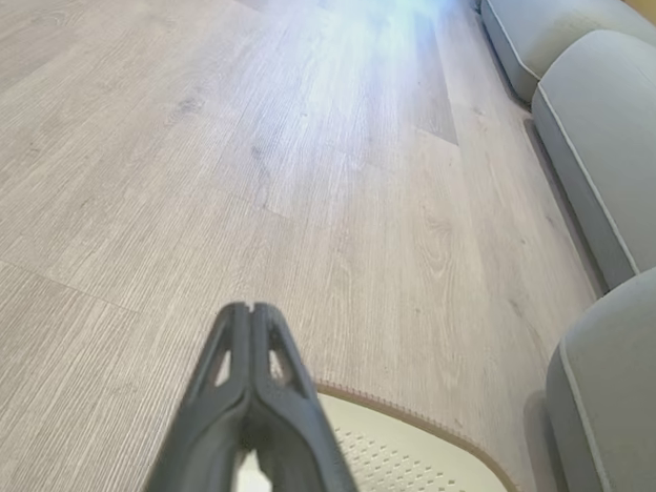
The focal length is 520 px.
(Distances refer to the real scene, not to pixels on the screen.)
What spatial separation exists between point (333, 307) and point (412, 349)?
13.4 cm

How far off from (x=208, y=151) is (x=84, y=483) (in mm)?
615

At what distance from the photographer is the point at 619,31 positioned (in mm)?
1745

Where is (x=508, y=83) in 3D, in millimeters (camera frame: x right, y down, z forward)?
(686, -627, 2078)

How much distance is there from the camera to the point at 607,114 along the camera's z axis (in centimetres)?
135.7

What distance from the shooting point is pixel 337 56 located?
1.550m

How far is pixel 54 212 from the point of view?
669 mm

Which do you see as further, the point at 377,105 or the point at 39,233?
the point at 377,105

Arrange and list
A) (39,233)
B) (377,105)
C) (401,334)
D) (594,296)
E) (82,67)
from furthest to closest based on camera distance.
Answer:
(377,105) > (594,296) > (82,67) > (401,334) > (39,233)

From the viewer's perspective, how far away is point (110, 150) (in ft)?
2.652

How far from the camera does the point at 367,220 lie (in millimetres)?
985

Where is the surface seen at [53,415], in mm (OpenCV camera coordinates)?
(-279, 173, 487)

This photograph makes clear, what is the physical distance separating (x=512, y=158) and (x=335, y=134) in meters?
0.606

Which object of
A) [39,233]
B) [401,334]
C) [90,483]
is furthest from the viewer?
[401,334]

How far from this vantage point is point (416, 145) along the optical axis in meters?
1.328

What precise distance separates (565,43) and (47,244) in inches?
68.90

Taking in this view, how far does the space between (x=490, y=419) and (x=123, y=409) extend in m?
0.510

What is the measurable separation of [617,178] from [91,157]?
3.606 feet

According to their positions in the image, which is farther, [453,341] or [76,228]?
[453,341]

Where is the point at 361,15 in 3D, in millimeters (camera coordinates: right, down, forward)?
(118, -863, 1955)

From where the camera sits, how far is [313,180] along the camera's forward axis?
1009mm

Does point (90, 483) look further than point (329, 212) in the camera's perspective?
No

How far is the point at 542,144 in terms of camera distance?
5.669ft
